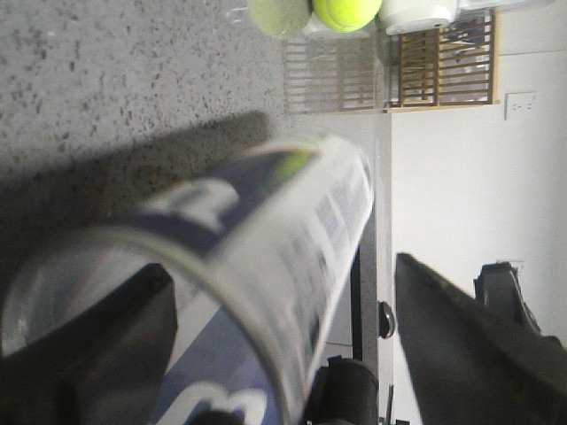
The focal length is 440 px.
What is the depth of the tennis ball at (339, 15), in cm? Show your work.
Actual size ≈ 4.8 cm
Edges: (318, 15), (374, 15)
Size in the image = 374 − 318 = 56 px
Distance = focal length × actual size / size in the image = 440 × 4.8 / 56 = 37.7 cm
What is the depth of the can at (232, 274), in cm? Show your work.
Actual size ≈ 7.7 cm
Edges: (90, 227), (333, 309)
Size in the image = √((333 − 90)² + (309 − 227)²) = 256 px
Distance = focal length × actual size / size in the image = 440 × 7.7 / 256 = 13.2 cm
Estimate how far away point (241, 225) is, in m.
0.126
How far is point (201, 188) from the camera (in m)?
0.148
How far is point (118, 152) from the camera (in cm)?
14.2
